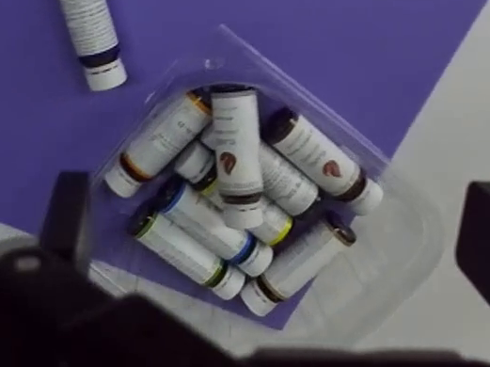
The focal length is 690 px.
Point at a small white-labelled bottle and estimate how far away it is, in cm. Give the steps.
Pixel: (161, 235)
Edges: (136, 214), (237, 293)
Span in pixels = √((237 − 136)² + (293 − 214)²) = 128 px
Real span ≈ 8.0 cm
Distance from the camera = focal length × real span / span in pixels = 690 × 8.0 / 128 = 43.1 cm
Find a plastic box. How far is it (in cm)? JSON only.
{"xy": [378, 271], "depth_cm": 44.4}
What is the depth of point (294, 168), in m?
0.399
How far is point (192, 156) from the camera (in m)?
0.392
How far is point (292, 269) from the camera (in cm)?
41.8
